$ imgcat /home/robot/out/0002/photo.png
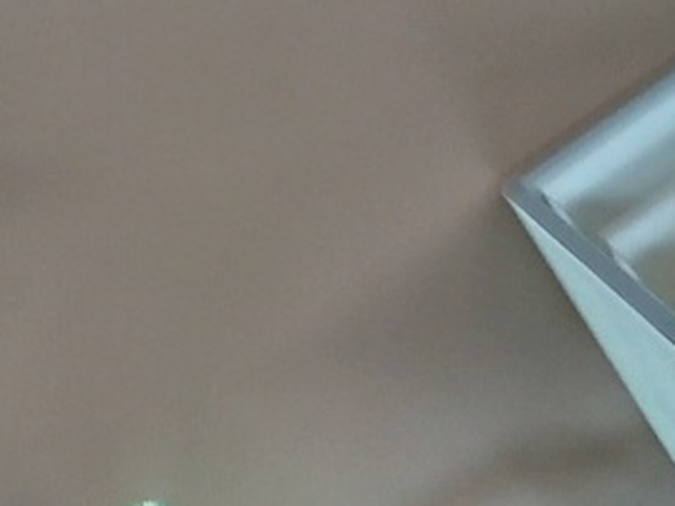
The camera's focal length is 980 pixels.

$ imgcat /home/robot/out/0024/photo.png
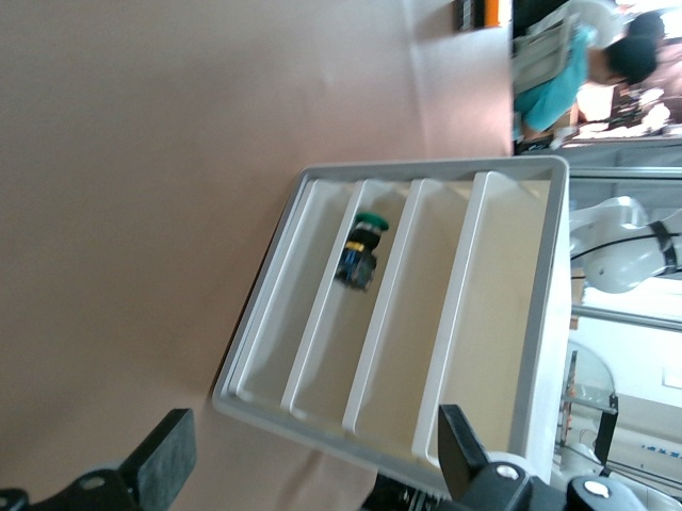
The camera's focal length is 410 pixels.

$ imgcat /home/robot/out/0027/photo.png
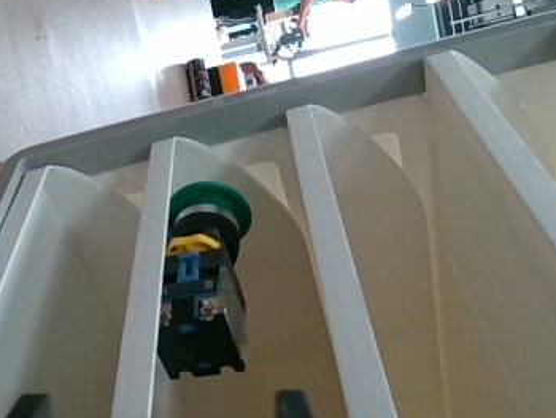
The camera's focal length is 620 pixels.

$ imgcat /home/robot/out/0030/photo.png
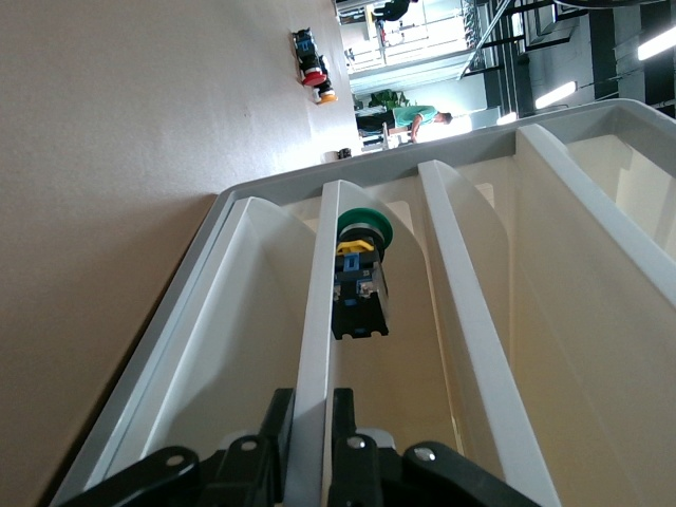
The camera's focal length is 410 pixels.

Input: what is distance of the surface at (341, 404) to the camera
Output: 0.145 m
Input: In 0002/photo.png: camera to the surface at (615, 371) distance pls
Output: 0.708 m
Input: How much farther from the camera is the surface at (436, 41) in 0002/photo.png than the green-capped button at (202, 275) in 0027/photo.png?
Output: 0.313 m
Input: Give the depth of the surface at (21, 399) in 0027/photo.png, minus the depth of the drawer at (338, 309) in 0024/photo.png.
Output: -0.275 m
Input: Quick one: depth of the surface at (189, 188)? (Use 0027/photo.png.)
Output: 0.267 m
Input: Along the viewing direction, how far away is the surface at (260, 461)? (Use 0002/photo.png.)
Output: 0.656 m
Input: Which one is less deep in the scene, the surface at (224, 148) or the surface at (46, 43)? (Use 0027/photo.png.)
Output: the surface at (224, 148)
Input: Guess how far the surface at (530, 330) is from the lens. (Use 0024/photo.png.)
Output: 0.305 m
